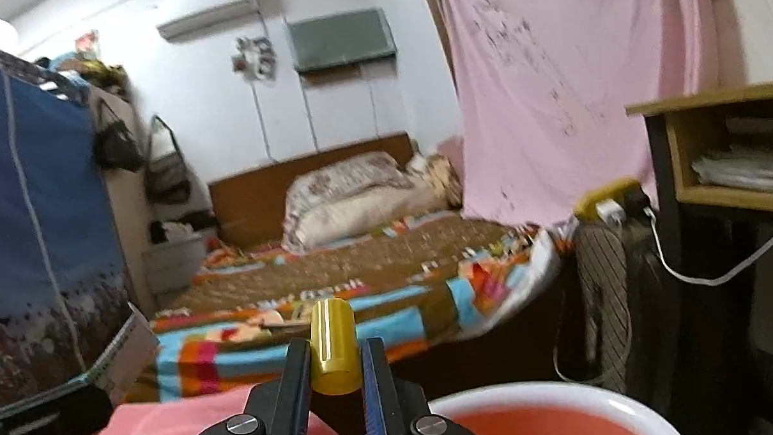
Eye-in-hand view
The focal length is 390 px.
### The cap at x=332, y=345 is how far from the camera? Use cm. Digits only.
11.6

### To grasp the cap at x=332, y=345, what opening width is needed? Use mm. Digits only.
15

